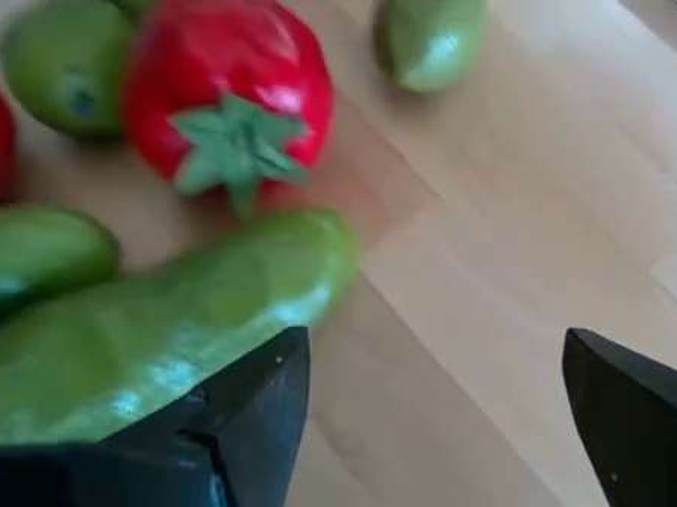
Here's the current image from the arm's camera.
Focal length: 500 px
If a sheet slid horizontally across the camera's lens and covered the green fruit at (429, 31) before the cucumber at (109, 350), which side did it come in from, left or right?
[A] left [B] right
[B] right
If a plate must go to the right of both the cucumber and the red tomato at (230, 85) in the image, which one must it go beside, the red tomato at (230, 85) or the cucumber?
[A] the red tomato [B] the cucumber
[A] the red tomato
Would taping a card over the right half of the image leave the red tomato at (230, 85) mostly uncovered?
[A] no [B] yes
[B] yes
